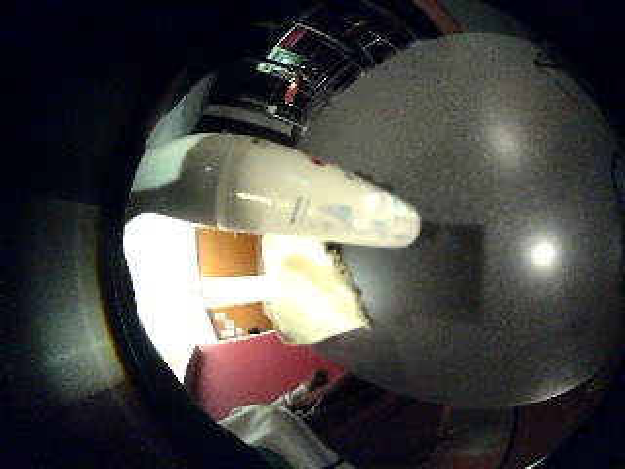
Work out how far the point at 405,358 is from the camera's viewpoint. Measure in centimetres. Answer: About 15.5 cm from the camera.
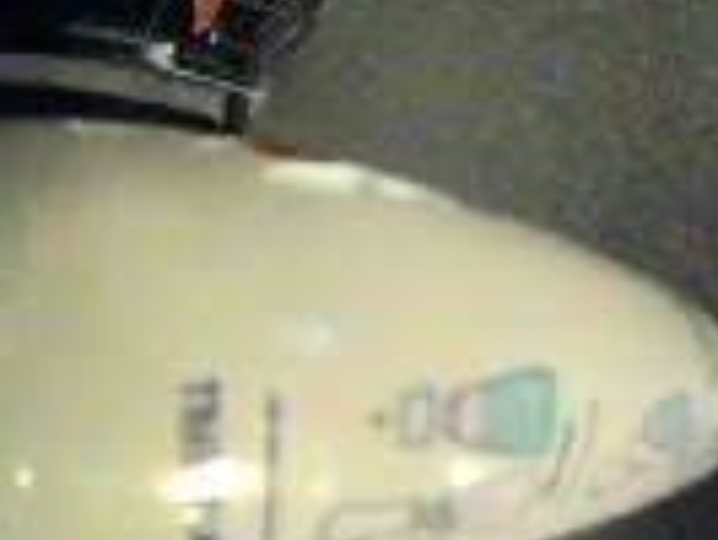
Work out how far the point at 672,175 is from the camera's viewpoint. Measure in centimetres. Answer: About 11.7 cm from the camera.
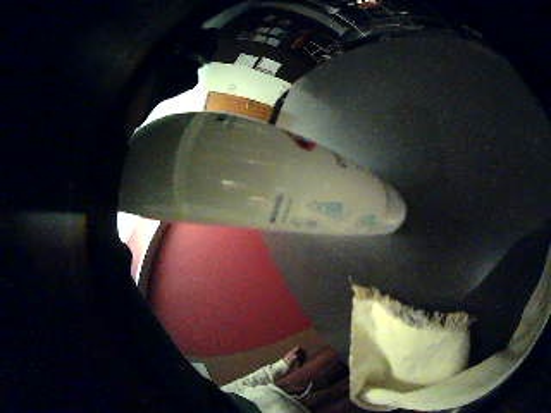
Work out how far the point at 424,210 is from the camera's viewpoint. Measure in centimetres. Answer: About 10.5 cm from the camera.
